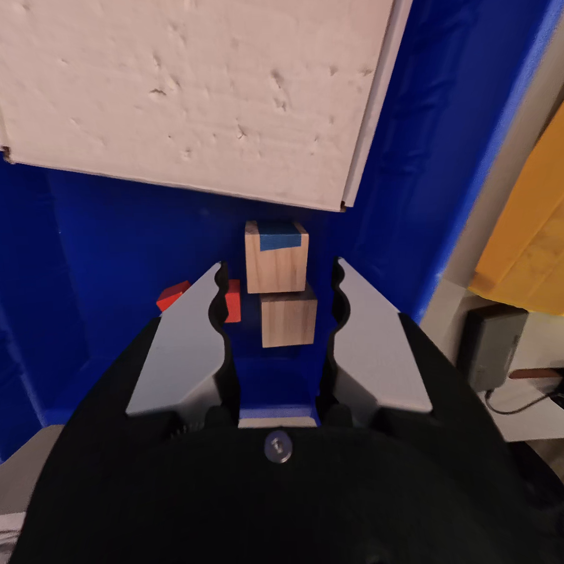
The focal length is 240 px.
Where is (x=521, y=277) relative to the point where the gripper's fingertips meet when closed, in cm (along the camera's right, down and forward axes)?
(19.5, 1.0, 3.8)

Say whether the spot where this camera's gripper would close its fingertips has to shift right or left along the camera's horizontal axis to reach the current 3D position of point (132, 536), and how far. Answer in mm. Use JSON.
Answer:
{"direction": "left", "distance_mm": 23}

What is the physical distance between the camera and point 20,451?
243 millimetres

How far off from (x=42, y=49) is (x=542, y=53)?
160 millimetres

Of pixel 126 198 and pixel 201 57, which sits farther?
pixel 126 198

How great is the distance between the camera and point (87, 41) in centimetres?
8.5

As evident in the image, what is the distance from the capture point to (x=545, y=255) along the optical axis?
17.9 centimetres

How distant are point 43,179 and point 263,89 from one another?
5.70 inches

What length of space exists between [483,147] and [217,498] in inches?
4.62

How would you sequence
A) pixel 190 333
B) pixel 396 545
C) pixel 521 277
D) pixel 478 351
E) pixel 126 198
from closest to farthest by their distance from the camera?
pixel 396 545 → pixel 190 333 → pixel 126 198 → pixel 521 277 → pixel 478 351

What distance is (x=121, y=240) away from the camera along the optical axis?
0.166 m

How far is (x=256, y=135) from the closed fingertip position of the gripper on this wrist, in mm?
71

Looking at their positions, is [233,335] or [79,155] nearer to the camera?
[79,155]

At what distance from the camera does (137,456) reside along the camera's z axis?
5.2 centimetres

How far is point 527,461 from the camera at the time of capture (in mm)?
643

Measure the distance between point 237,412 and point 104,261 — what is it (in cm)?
15.0

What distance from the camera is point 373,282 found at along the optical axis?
0.411 feet

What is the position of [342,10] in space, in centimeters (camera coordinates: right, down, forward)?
(2.3, -10.4, 9.0)

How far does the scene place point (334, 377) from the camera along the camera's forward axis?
0.071m

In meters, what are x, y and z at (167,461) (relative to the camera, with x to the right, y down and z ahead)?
(-0.023, 0.036, 0.048)

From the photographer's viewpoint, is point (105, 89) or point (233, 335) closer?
point (105, 89)

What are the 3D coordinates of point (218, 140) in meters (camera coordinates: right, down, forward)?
(-0.028, -0.062, 0.104)

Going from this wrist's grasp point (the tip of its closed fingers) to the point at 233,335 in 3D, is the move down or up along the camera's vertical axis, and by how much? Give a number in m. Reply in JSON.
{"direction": "down", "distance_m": 0.062}

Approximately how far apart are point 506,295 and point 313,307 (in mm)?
169

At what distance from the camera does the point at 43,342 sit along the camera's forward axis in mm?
155

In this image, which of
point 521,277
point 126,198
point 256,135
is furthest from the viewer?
point 521,277

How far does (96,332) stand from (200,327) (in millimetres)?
164
